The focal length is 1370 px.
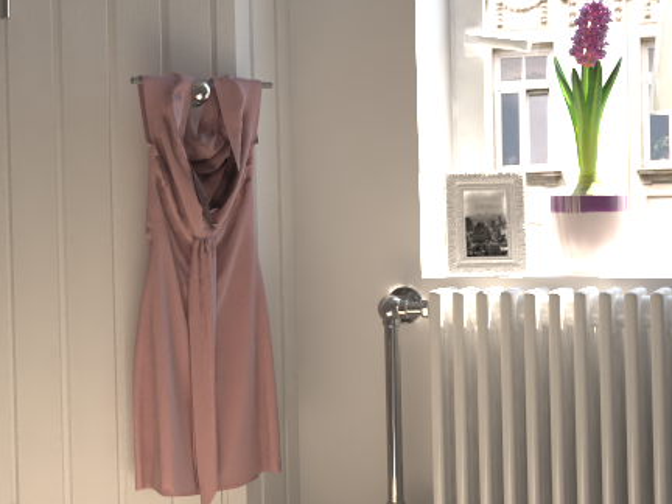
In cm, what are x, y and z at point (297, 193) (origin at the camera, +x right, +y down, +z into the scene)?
(-9, -13, 302)

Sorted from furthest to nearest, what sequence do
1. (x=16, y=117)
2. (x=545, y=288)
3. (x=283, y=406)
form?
1. (x=283, y=406)
2. (x=545, y=288)
3. (x=16, y=117)

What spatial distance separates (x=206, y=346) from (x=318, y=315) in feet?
1.34

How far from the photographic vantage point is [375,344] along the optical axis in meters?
2.97

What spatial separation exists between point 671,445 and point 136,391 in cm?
103

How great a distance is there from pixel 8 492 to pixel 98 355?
31 centimetres

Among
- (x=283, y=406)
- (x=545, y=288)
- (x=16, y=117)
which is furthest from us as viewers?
(x=283, y=406)

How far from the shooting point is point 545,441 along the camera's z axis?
9.09 ft

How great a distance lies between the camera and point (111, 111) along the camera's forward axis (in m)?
2.65

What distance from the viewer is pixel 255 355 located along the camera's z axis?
277cm

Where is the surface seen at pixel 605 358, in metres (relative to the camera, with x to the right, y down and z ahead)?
(0.51, 0.20, 2.64)

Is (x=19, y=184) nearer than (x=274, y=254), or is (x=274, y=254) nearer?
(x=19, y=184)

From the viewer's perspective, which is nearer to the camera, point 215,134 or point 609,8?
point 215,134

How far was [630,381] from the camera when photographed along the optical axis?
103 inches

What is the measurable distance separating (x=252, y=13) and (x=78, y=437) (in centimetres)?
93

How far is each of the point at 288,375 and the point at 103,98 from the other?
0.75 meters

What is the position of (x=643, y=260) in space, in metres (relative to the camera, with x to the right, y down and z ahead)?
(0.66, 0.02, 3.03)

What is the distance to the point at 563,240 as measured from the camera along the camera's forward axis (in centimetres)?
287

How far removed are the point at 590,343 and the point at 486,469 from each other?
12.6 inches

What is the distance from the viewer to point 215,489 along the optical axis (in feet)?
8.81

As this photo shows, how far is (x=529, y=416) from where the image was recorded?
2.70 m

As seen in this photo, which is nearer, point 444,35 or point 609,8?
point 609,8

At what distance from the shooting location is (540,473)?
8.88 feet
